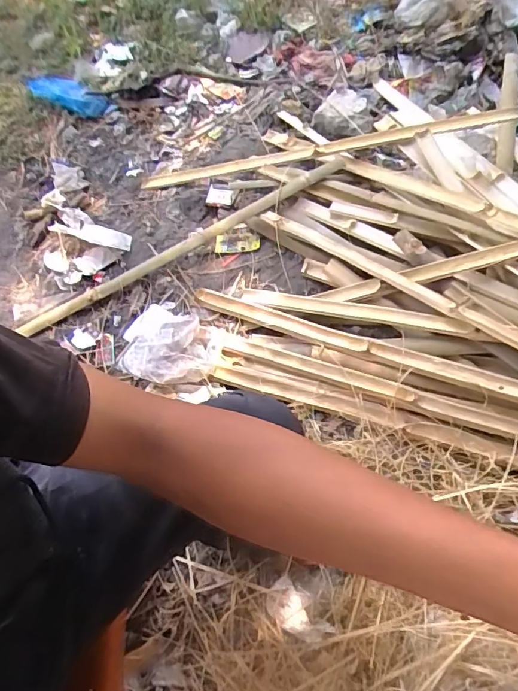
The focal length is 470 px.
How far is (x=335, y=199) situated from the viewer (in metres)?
1.058

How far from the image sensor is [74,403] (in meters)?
0.290

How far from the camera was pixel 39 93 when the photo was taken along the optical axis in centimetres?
126.8

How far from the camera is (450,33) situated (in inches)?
51.59

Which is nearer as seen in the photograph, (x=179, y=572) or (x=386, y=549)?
(x=386, y=549)

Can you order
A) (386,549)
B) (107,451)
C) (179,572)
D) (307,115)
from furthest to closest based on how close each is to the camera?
(307,115), (179,572), (107,451), (386,549)

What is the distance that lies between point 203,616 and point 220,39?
1.467 m

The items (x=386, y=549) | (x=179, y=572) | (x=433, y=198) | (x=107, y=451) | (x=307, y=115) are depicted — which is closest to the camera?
(x=386, y=549)

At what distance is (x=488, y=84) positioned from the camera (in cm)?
129.5

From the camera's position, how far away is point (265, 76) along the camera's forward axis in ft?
4.331

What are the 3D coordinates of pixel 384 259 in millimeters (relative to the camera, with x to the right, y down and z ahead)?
(266, -181, 998)

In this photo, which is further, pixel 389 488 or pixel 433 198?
pixel 433 198

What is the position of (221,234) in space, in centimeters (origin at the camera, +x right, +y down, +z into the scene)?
(-8.9, -26.0, 110.8)

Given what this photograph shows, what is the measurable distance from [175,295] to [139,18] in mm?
967

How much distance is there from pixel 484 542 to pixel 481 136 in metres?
1.201

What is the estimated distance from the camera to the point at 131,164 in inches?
48.35

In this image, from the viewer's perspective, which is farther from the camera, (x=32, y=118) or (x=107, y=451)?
(x=32, y=118)

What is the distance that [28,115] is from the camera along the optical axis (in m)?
1.285

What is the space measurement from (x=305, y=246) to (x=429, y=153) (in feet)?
1.136

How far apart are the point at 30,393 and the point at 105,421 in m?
0.047

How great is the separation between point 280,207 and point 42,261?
0.562 meters

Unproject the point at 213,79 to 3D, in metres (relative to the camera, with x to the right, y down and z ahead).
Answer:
(-0.128, -0.741, 1.318)

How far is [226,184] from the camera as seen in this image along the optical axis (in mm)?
1154
